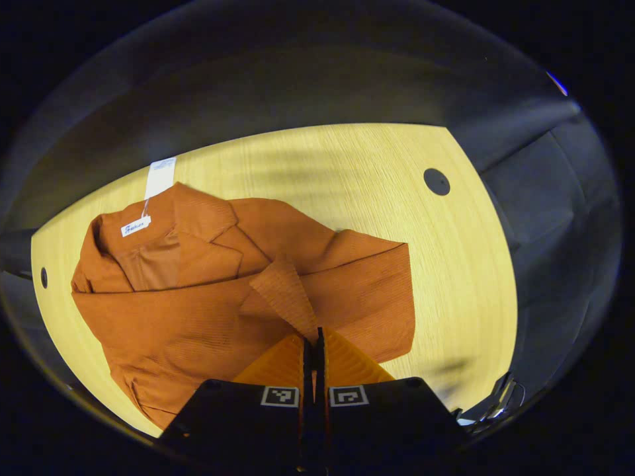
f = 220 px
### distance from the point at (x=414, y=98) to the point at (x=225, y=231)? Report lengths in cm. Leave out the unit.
33.5

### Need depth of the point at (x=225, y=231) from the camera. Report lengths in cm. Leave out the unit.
22.0

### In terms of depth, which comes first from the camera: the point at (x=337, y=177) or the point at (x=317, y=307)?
point at (x=317, y=307)

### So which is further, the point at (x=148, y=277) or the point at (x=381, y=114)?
point at (x=381, y=114)

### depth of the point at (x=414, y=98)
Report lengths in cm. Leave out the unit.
22.4

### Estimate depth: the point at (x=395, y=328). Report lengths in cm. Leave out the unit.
21.3

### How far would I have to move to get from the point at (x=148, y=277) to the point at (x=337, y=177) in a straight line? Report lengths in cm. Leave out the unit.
28.9

